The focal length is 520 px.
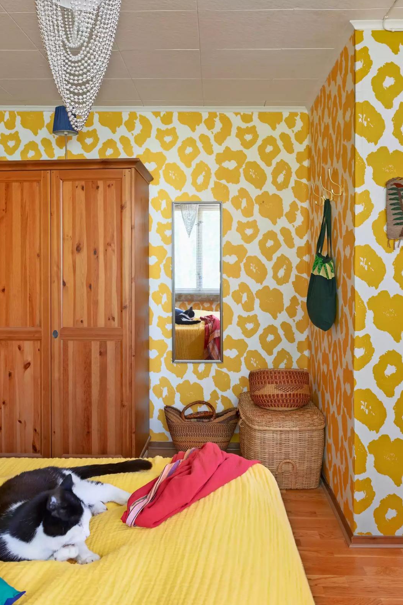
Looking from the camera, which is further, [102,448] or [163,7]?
[102,448]

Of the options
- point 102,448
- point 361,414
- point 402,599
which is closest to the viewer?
point 402,599

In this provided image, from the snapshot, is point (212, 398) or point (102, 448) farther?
point (212, 398)

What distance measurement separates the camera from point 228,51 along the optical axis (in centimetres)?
302

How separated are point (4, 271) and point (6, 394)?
825 mm

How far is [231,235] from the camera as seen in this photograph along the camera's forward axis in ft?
13.4

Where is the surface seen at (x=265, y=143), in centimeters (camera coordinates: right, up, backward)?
(49, 122, -406)

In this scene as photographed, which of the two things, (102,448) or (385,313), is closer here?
(385,313)

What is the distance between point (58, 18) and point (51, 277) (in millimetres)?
1771

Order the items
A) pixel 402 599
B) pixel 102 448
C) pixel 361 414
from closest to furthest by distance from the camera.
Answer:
pixel 402 599 < pixel 361 414 < pixel 102 448

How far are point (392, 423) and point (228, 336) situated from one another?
5.36ft

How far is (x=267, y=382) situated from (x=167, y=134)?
2.03 metres

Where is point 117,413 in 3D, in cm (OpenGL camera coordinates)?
(-55, -74, -345)

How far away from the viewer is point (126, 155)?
4.07 metres

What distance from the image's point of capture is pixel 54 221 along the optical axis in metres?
3.50

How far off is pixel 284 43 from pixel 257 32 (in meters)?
0.22

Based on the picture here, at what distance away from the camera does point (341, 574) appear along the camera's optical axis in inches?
95.3

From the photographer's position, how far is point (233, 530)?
1562mm

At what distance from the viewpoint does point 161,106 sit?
398cm

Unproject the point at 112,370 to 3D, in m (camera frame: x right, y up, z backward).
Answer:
(-0.59, -0.45, -3.46)

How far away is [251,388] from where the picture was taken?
146 inches

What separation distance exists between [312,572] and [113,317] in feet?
6.29

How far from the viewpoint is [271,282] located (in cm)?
407
